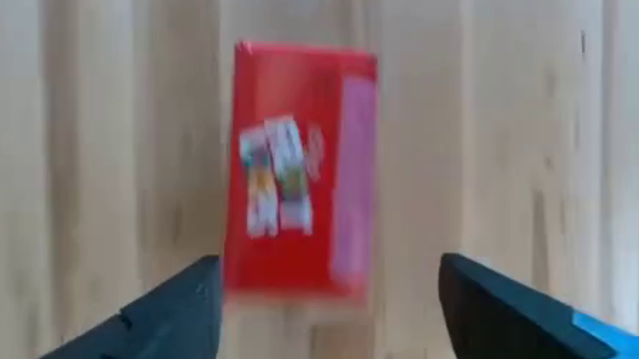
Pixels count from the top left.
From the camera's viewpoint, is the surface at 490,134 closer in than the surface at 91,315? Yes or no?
no
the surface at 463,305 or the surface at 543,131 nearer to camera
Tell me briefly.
Pretty sure it's the surface at 463,305.
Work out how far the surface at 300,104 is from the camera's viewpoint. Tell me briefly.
0.12 m, roughly.
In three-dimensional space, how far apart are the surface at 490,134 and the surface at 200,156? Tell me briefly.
I get 0.16 m.
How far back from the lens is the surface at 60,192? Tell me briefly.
Roughly 0.22 m.
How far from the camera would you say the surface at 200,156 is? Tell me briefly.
That's 0.24 m.
